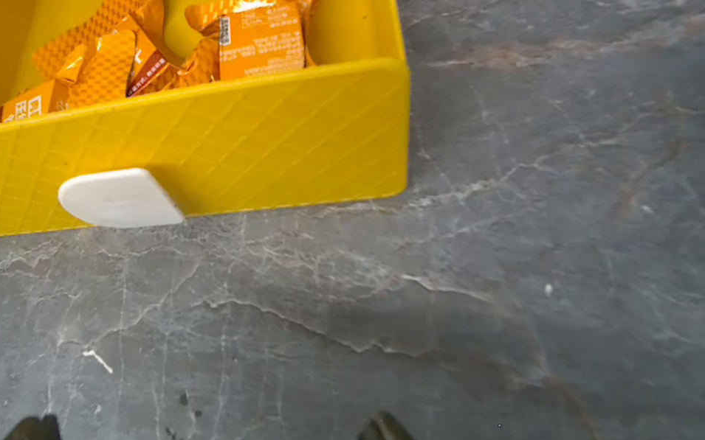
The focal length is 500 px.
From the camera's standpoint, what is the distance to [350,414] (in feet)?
0.508

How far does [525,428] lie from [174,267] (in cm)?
11.3

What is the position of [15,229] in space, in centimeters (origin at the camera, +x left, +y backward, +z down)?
(13.9, -17.8, 0.5)

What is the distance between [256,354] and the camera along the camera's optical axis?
0.533 ft

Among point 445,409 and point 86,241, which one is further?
point 86,241

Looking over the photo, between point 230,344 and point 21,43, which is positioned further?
point 21,43

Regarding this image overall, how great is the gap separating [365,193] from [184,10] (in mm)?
127

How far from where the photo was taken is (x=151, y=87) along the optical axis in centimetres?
17.9

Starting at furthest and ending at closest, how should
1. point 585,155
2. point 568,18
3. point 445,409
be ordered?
point 568,18 > point 585,155 > point 445,409

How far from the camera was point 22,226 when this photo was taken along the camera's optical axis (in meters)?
0.177

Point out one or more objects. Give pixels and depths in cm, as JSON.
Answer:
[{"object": "desk", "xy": [586, 254], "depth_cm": 16.8}]

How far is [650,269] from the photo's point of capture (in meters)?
0.166

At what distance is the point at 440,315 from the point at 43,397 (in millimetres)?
136

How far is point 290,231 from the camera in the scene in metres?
0.178

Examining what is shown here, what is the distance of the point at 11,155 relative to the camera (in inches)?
5.19

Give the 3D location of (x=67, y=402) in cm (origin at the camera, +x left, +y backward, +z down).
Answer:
(9.8, -15.9, 6.0)

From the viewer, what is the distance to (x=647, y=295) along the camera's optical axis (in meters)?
0.163

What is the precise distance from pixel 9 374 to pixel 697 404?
0.205 m
